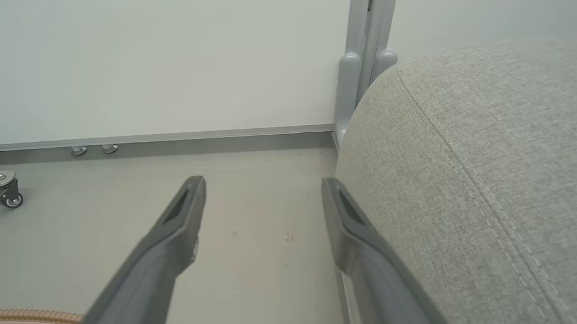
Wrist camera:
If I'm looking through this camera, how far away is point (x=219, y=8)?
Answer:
473 mm
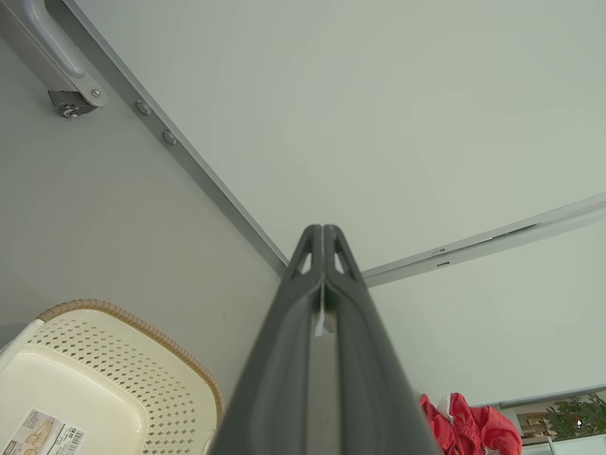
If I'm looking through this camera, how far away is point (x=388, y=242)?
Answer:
815 mm
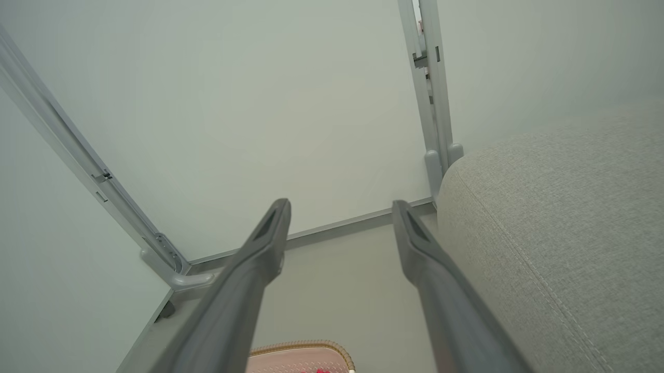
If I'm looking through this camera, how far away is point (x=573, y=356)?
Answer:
183 mm
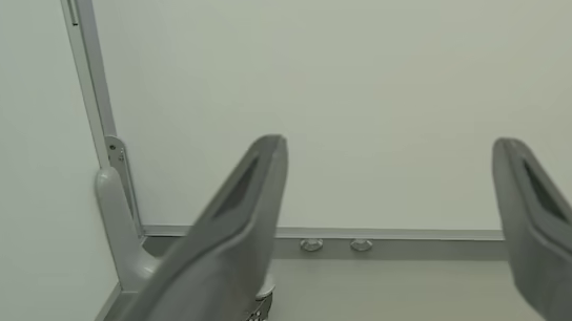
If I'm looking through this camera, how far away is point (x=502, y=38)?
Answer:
628 mm
